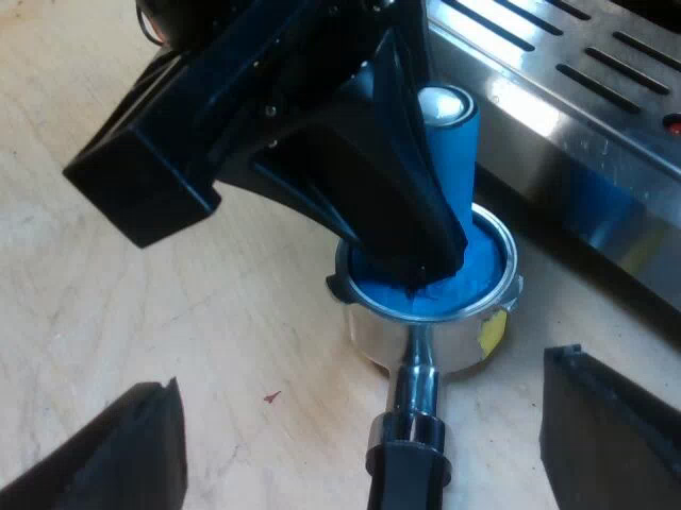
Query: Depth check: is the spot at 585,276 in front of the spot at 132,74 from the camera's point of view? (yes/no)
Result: Yes
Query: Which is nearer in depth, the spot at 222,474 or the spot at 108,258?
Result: The spot at 222,474
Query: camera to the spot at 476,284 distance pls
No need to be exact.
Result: 21 cm
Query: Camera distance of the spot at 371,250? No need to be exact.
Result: 19 cm
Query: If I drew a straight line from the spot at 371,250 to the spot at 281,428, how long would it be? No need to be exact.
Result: 8 cm
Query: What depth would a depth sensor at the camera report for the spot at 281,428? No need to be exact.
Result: 22 cm
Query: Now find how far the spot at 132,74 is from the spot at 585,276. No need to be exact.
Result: 26 cm
